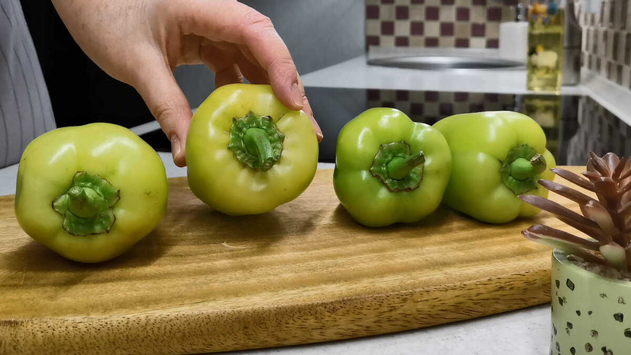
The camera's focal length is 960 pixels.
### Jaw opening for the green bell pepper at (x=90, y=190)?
Probably around 74 mm.

